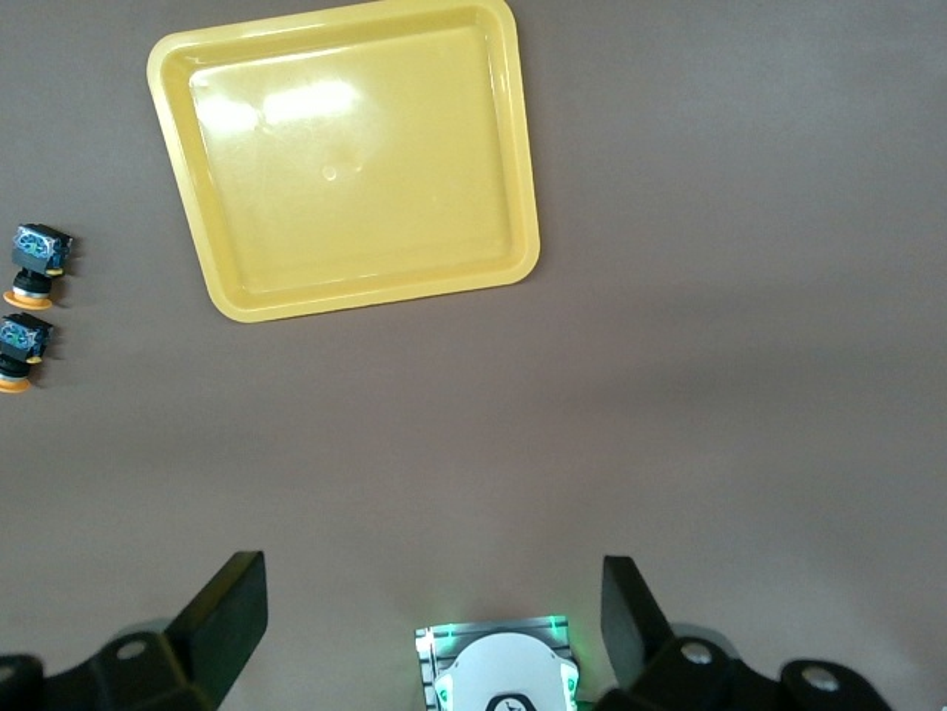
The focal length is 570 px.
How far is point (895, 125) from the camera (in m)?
0.57
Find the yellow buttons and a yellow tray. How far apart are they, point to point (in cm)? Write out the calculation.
Yellow buttons: pixel (21, 350), depth ≈ 58.5 cm
Yellow tray: pixel (349, 156), depth ≈ 56.4 cm
Offset across the image ≈ 39.4 cm
Depth offset = 58.5 - 56.4 = 2.1 cm
Straight-line distance = √(offset across the image² + depth offset²) = √(39.4² + 2.1²) = 39.5 cm
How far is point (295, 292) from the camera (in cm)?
60.0
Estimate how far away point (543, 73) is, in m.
0.55
